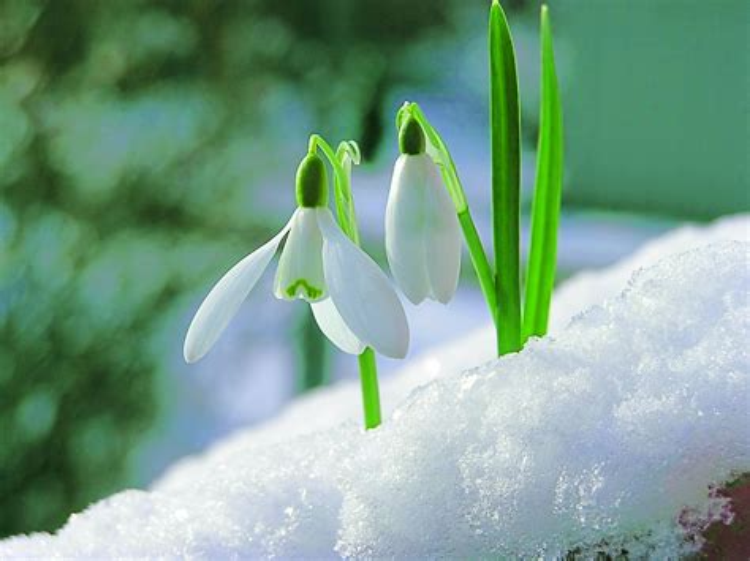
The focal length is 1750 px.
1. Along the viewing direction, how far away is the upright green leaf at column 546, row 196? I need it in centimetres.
29.6
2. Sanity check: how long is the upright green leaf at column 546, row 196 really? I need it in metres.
0.056
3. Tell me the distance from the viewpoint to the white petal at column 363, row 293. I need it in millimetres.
257
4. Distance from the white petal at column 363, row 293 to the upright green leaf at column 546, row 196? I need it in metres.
0.052
